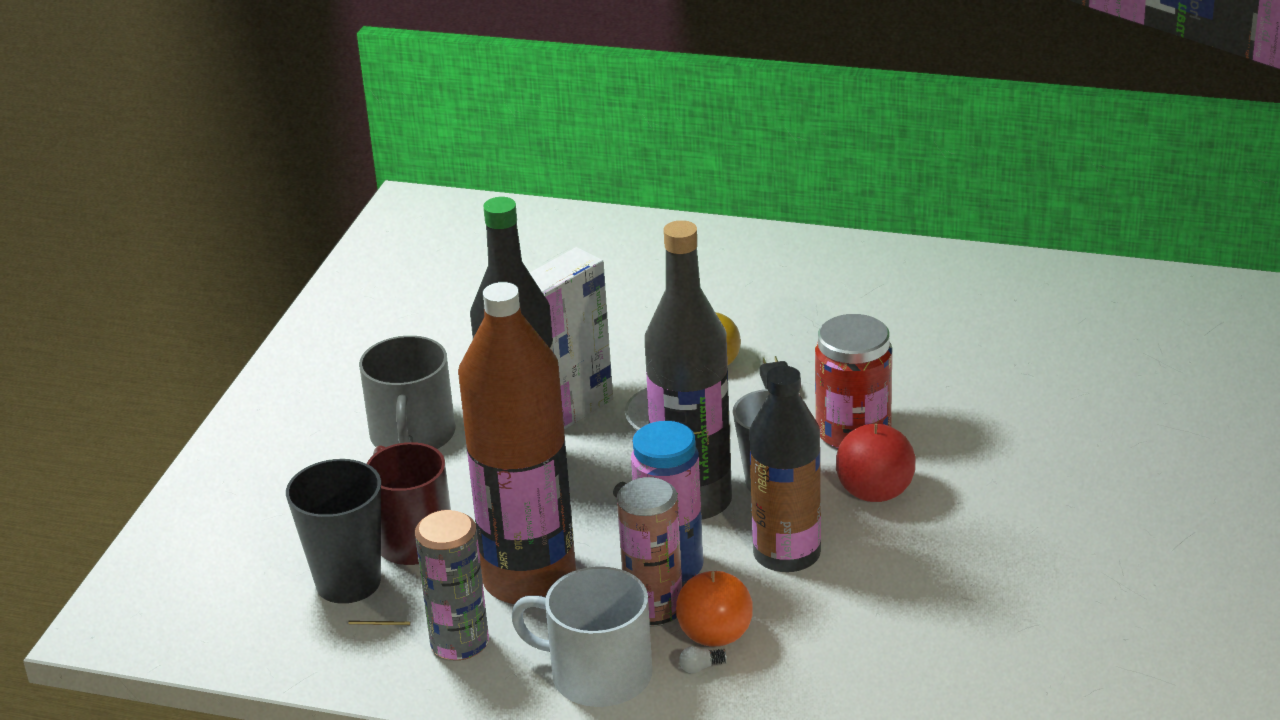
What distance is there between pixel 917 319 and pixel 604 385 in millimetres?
360

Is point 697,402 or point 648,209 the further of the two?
point 648,209

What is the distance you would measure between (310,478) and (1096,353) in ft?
2.736

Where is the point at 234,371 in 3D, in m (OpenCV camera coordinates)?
(-0.661, 0.019, 3.678)

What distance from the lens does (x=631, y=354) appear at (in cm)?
239.0

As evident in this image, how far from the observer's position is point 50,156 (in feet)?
14.185

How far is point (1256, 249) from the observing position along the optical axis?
2.450m

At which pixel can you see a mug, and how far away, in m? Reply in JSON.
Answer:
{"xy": [407, 392], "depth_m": 2.216}

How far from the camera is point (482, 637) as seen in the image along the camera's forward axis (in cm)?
199.8

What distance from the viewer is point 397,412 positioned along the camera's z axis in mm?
2199

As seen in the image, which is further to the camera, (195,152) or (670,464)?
(195,152)

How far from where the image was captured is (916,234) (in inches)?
100.79

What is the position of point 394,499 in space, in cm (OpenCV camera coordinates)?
(-22.6, 12.8, 207.3)

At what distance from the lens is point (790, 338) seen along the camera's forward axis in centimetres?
239.9

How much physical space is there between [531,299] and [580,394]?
20.4 cm

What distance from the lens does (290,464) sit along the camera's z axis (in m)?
2.258

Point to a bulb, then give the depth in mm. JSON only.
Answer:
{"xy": [700, 658], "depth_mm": 1960}

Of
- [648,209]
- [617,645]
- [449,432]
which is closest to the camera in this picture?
[617,645]

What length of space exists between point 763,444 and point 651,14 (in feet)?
9.237
